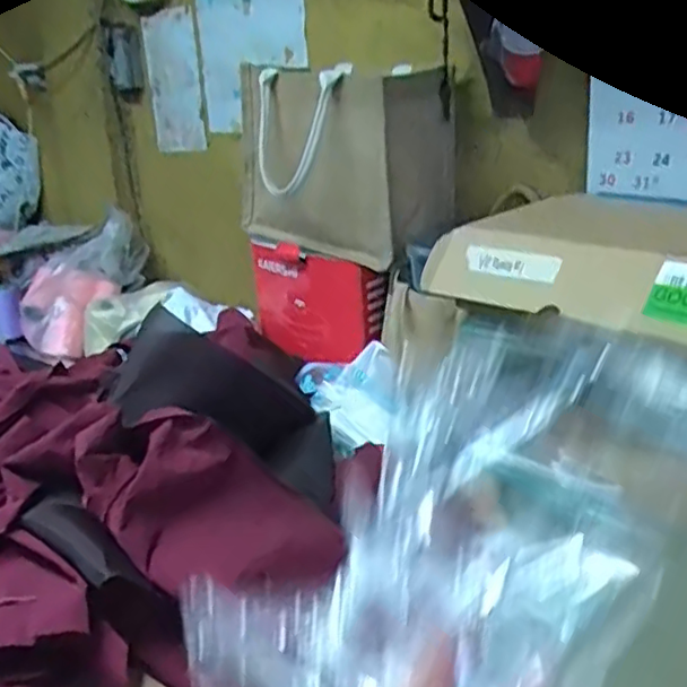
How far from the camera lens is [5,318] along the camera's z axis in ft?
4.88

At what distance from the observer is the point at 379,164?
2.856ft

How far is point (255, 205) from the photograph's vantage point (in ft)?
3.57

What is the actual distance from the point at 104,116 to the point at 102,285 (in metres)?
0.39

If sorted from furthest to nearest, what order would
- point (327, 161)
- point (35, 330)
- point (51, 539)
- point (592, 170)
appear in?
point (35, 330), point (327, 161), point (592, 170), point (51, 539)

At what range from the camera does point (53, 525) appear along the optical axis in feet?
2.00

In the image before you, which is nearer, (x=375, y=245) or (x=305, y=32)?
(x=375, y=245)

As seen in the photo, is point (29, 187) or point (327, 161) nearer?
point (327, 161)

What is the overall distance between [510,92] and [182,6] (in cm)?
82.7

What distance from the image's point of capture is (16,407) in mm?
667

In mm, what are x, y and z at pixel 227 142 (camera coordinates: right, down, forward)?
(-229, -397, 1418)

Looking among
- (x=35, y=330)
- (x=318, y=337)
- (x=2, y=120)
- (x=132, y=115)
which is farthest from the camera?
(x=2, y=120)

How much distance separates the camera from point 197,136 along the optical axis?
148.5 cm

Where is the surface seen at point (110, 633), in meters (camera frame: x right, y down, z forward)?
(-0.171, 0.213, 0.525)

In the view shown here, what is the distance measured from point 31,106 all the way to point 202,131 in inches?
24.65

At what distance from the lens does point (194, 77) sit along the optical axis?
4.598 ft

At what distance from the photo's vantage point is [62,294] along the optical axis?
4.732ft

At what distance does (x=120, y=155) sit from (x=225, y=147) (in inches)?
14.19

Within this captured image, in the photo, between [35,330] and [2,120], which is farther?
[2,120]

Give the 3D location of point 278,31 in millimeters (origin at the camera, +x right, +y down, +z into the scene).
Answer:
(-111, -534, 1224)

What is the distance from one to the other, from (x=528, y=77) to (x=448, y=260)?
0.25 metres

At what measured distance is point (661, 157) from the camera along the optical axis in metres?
0.74

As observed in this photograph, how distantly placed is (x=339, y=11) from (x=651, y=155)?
64.8 centimetres
